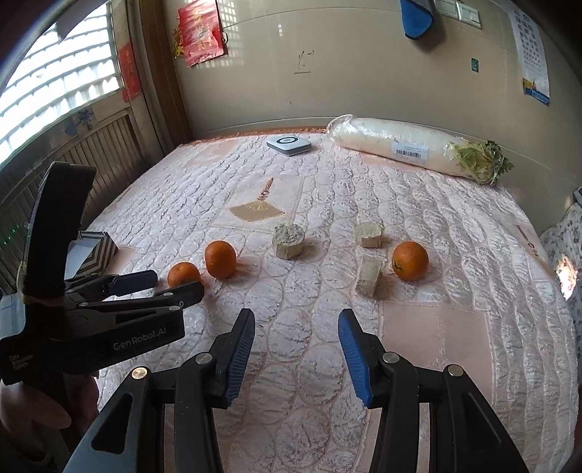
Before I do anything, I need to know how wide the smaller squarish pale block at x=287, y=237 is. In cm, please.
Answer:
I'd say 2.8cm.
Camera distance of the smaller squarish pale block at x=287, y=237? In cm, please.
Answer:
Close to 20.5cm.
